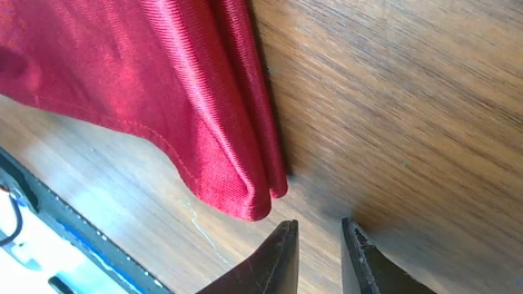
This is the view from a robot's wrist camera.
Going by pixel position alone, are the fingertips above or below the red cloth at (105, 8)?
Below.
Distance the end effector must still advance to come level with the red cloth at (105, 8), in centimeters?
Roughly 5.0 cm.
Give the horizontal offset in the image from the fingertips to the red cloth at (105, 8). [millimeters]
Left by 70 mm.
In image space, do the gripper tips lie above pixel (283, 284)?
Yes.
